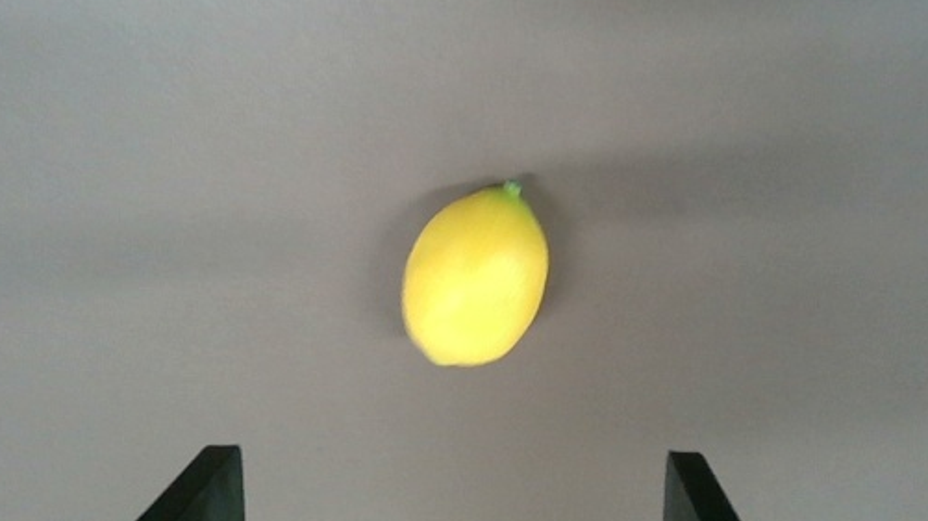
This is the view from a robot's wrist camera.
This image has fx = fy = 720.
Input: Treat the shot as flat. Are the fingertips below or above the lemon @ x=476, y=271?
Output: below
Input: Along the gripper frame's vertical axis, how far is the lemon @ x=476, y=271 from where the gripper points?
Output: up 0.026 m
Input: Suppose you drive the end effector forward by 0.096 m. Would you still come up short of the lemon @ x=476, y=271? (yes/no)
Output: yes
